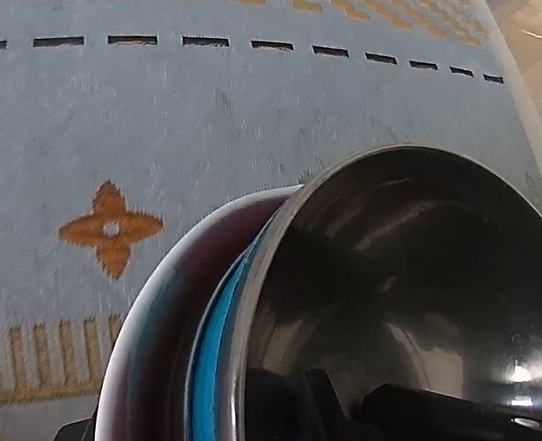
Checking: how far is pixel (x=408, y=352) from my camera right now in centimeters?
The camera is separated from pixel (x=408, y=352) by 14.0 cm.
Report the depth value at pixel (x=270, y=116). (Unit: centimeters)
Pixel (x=270, y=116) appears at a camera distance of 24.6 cm.
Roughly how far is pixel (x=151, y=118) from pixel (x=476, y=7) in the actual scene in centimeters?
The vector from pixel (x=151, y=118) to pixel (x=476, y=7) has a length of 33.4 cm.
